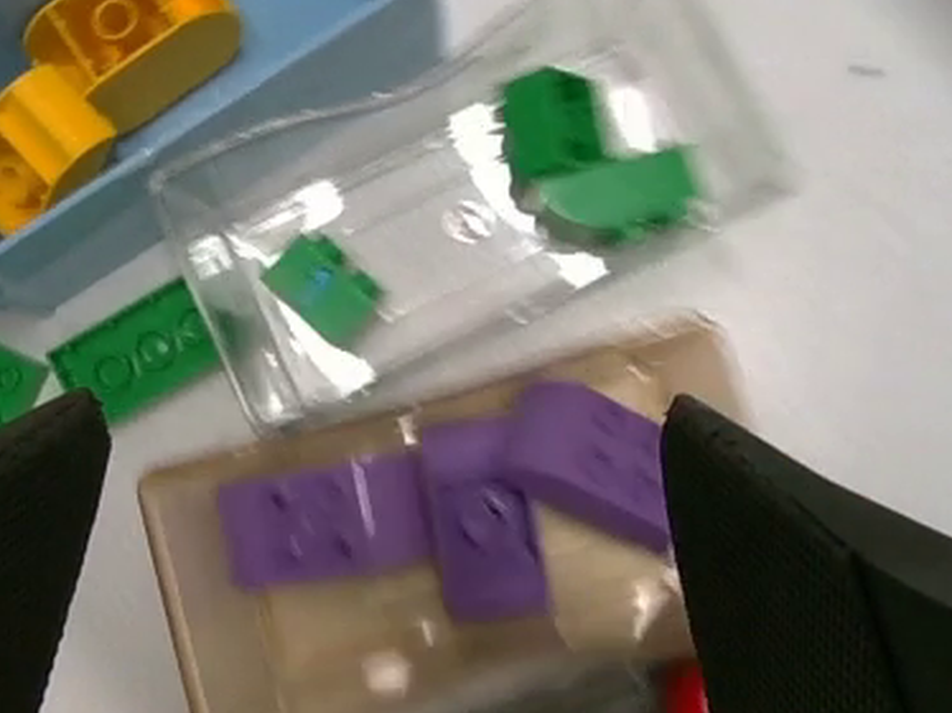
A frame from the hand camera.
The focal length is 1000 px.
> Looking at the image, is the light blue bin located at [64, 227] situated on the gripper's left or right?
Left.
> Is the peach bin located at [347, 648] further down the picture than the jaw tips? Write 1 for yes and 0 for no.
1.
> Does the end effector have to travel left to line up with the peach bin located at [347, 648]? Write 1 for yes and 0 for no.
1
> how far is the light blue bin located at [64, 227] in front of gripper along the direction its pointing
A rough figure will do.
I'd say 11 centimeters.
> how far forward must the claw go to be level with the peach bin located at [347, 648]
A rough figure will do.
I'd say 4 centimeters.
